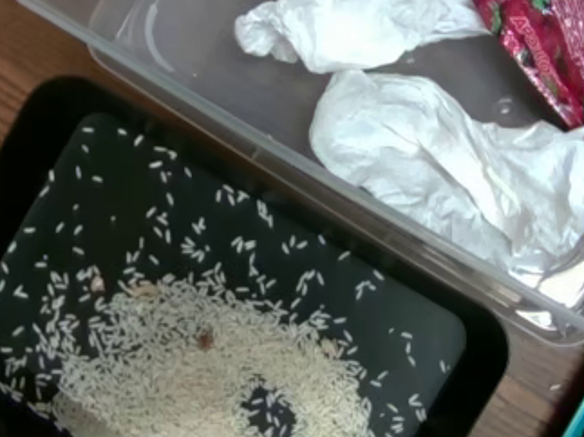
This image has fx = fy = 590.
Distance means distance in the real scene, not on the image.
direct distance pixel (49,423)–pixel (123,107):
180 millimeters
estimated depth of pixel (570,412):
310 millimeters
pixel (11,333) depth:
327 millimeters
